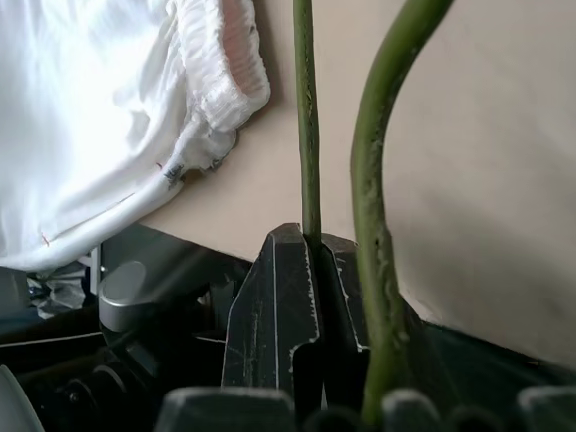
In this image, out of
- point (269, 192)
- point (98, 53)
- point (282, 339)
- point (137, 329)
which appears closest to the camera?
point (282, 339)

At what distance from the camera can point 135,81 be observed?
17.9cm

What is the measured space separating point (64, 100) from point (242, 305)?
0.796 feet

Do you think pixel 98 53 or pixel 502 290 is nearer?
pixel 502 290

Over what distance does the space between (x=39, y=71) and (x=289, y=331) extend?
11.86 inches

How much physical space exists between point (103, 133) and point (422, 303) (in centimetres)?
17.8

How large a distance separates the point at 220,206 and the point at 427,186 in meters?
0.084

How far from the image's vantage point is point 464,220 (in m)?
0.107

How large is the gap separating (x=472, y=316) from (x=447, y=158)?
43 millimetres

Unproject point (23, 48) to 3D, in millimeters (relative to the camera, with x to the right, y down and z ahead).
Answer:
(-197, -125, 287)

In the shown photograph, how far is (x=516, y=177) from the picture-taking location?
0.327 ft

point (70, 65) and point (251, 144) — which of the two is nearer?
point (251, 144)

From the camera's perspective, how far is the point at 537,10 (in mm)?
96

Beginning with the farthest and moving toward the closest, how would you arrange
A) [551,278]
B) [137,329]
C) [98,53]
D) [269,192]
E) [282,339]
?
[137,329], [98,53], [269,192], [551,278], [282,339]

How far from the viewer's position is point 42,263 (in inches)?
10.95

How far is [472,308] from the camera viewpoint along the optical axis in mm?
107

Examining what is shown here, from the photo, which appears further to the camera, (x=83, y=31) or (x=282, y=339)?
(x=83, y=31)

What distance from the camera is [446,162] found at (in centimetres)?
10.9

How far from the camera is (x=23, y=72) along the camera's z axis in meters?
0.289

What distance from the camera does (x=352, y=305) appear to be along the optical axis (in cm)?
6.2

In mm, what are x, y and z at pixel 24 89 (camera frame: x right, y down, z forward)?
(-197, -95, 290)

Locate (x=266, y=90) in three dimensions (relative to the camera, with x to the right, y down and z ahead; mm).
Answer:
(-8, -46, 145)

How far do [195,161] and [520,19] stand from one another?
0.120m
